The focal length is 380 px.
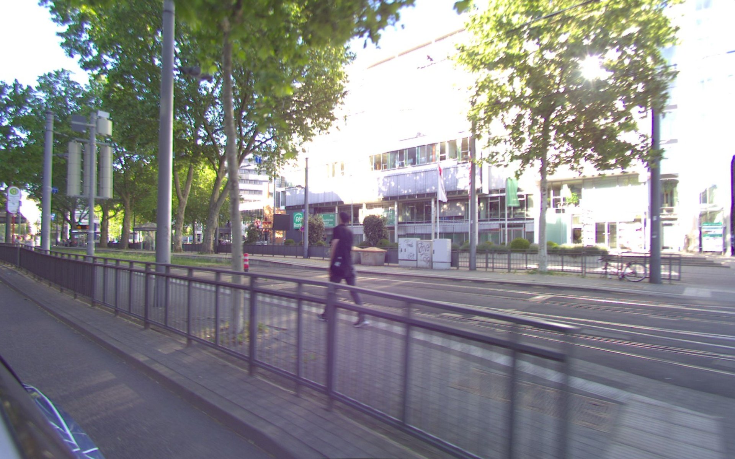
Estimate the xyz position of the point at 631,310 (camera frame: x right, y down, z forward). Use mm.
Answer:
(5859, 1729, 8300)

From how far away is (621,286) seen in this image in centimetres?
1221

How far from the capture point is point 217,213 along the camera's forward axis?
2995 cm

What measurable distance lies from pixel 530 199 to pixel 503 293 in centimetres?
3244

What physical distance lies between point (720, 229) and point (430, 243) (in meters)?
29.1

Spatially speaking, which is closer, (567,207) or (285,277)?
(285,277)

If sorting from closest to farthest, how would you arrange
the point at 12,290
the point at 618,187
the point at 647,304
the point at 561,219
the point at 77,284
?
the point at 77,284 → the point at 647,304 → the point at 12,290 → the point at 618,187 → the point at 561,219

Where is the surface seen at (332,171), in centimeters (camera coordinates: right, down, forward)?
(-445, -843, 5902)

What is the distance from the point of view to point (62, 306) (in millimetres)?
7440

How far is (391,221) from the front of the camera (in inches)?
1970

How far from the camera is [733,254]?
101ft

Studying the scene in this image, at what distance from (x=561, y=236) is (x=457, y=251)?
80.2ft

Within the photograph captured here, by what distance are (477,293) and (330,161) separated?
48.6 meters

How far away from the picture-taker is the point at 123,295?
8.71 metres

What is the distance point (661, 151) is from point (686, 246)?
93.7ft

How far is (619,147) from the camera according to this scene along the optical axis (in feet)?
46.5

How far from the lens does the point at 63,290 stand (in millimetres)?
9568

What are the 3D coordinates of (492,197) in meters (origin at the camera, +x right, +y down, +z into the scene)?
(14.36, -3.23, 42.04)

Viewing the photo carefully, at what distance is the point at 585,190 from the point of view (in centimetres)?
3629

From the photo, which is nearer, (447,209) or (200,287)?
(200,287)

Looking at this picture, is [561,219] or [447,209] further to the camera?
[447,209]

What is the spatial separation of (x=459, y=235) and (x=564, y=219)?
36.4 feet

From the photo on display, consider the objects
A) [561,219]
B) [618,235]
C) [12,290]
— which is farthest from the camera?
[618,235]
